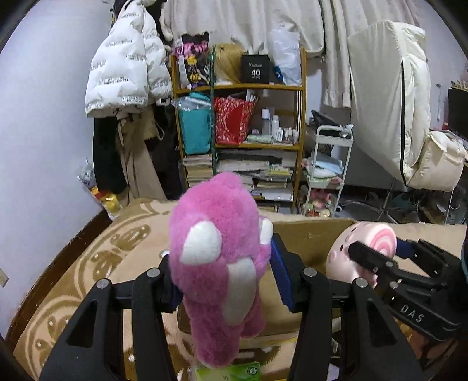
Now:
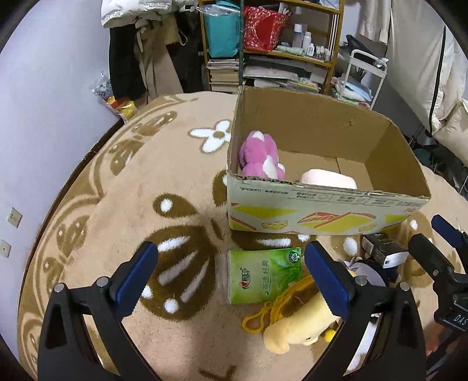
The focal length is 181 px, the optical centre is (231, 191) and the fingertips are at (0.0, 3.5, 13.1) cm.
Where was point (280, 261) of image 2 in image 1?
[240, 375]
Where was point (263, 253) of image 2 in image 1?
[225, 370]
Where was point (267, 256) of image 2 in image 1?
[227, 372]
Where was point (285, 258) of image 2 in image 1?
[244, 373]
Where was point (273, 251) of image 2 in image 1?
[234, 367]
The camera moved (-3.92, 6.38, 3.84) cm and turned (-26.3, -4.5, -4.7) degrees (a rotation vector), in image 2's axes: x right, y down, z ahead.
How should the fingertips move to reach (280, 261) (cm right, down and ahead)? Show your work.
In image 1: (240, 375)
Lens distortion: too large to triangulate
Depth ≈ 16.1 cm
Right of the camera ≈ 4.8 cm
Down from the camera ≈ 6.8 cm
From the fingertips = (right, down, depth) − fingertips = (4.8, 6.8, 16.1) − (0.0, 3.5, 13.1) = (4.8, 3.3, 3.0) cm
Between the fingers? no
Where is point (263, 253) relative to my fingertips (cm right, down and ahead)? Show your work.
In image 1: (225, 370)
Lens distortion: too large to triangulate
Depth ≈ 16.5 cm
Right of the camera ≈ 3.1 cm
Down from the camera ≈ 6.0 cm
From the fingertips = (right, down, depth) − fingertips = (3.1, 6.0, 16.5) − (0.0, 3.5, 13.1) = (3.1, 2.5, 3.4) cm
Between the fingers? no
